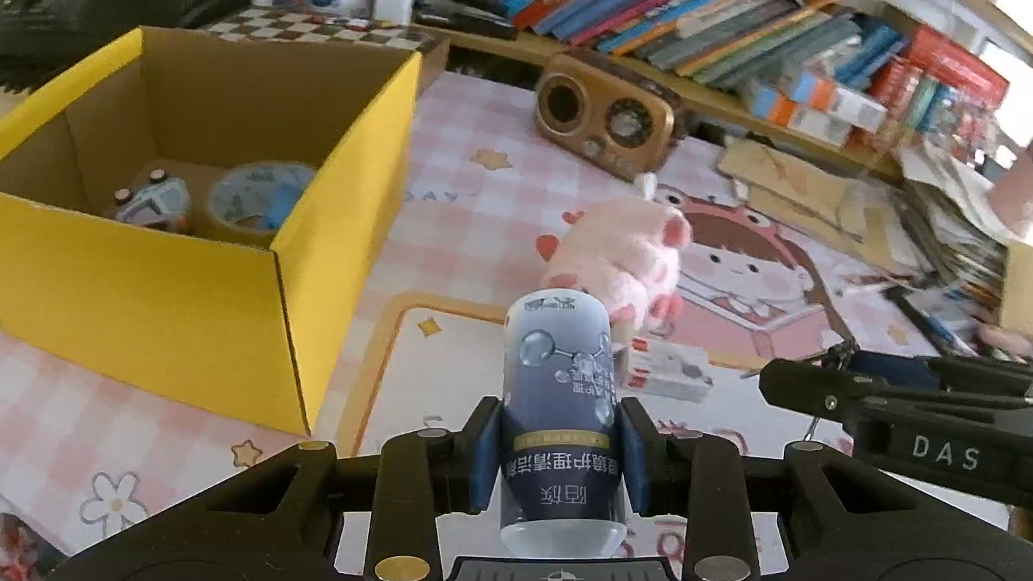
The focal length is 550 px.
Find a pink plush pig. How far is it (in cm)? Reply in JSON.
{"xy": [621, 250], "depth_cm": 29.4}
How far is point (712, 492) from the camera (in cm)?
7.8
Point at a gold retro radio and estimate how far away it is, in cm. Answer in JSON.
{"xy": [600, 111], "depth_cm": 46.4}
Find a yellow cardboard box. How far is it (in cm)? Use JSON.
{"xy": [227, 329], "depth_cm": 18.1}
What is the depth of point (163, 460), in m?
0.20
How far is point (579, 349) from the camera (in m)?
0.14
